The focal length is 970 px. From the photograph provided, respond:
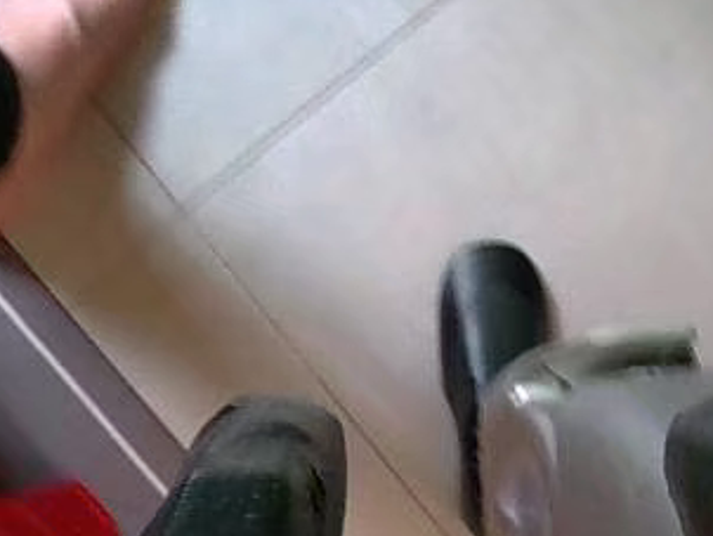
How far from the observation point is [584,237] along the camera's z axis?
24.85 inches

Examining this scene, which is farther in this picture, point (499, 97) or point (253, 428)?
point (499, 97)

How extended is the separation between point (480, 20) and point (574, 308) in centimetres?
19.8

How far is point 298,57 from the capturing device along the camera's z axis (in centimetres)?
64.2

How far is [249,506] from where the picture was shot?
0.231 ft

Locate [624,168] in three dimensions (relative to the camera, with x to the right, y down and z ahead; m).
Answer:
(0.178, -0.066, 0.630)

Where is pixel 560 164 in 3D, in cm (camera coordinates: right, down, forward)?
(13.5, -6.9, 63.2)

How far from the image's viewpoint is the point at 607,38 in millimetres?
631

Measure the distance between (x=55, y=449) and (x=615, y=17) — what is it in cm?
45.1

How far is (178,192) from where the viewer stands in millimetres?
644

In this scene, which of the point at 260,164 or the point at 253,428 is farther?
the point at 260,164

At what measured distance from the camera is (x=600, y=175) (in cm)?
63.0

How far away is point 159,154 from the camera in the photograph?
2.118 ft

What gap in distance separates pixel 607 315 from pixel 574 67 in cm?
16.4

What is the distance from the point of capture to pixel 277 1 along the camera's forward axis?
0.64m

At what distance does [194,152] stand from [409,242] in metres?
0.15

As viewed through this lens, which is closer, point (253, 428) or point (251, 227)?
point (253, 428)

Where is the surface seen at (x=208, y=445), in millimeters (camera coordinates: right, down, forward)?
(-13, 16, 85)

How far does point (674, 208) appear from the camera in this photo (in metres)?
0.63

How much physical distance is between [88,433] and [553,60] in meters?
0.38

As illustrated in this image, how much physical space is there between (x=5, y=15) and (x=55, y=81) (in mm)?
45
